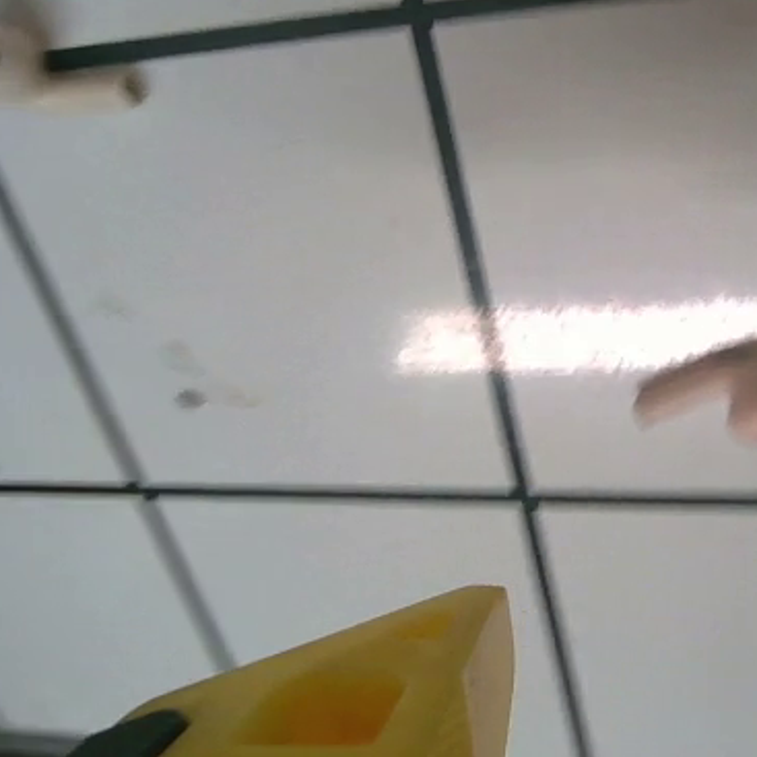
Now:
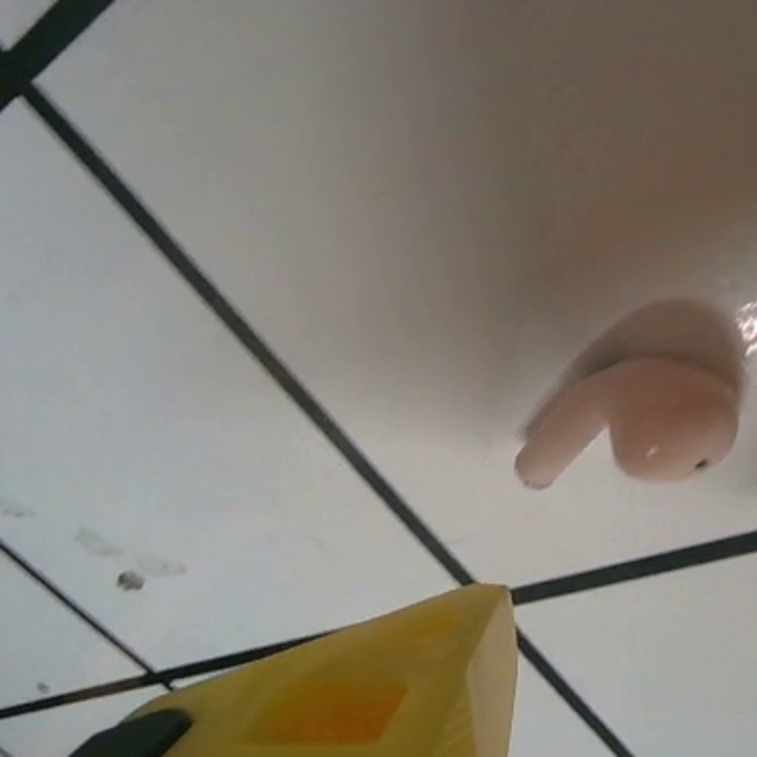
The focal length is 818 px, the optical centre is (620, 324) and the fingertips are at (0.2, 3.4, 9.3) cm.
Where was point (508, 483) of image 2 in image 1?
[618, 418]
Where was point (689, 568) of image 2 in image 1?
[693, 517]
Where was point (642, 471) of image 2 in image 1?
[740, 436]
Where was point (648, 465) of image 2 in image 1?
[747, 432]
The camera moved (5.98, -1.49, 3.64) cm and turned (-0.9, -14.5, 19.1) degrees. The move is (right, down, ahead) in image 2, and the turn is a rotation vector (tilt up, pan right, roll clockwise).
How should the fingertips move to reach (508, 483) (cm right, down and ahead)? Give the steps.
Match in image 1: (618, 418)
Lens distortion: small
Without the rotation = (618, 418) rotated by (0.9, 14.5, -19.1) degrees = (856, 369)
Shift in x = 856 − 508 = 348 px
Pixels from centre = 856 − 620 = 236 px
Depth = (focal length × move right − pixels from centre × move ahead) ÷ shift = (818 × 5.98 − 236 × 3.64) ÷ 348 = (4891.64 − 859.04) ÷ 348 = 4032.6 ÷ 348 = 11.6 cm
Right of the camera = (x − centre x) × depth ÷ focal length = (508 − 620) × 11.6 ÷ 818 = -1.6 cm
Down from the camera = (y − centre y) × depth ÷ focal length = (483 − 324) × 11.6 ÷ 818 = 2.3 cm
From the fingertips = (right, down, depth) − fingertips = (-1.6, 2.3, 11.6) − (0.2, 3.4, 9.3) = (-1.8, -1.1, 2.3) cm
Between the fingers? no
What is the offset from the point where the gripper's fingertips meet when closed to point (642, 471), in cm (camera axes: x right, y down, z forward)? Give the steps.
Match in image 1: (740, 436)
Lens distortion: small
Without the rotation = (740, 436) rotated by (0.9, 14.5, -19.1) degrees = (992, 346)
Shift in x = 992 − 642 = 350 px
Pixels from centre = 992 − 620 = 372 px
Depth = (focal length × move right − pixels from centre × move ahead) ÷ shift = (818 × 5.98 − 372 × 3.64) ÷ 350 = (4891.64 − 1354.08) ÷ 350 = 3537.56 ÷ 350 = 10.1 cm
Right of the camera = (x − centre x) × depth ÷ focal length = (642 − 620) × 10.1 ÷ 818 = 0.3 cm
Down from the camera = (y − centre y) × depth ÷ focal length = (471 − 324) × 10.1 ÷ 818 = 1.8 cm
From the fingertips = (right, down, depth) − fingertips = (0.3, 1.8, 10.1) − (0.2, 3.4, 9.3) = (0.1, -1.6, 0.8) cm
Between the fingers? maybe
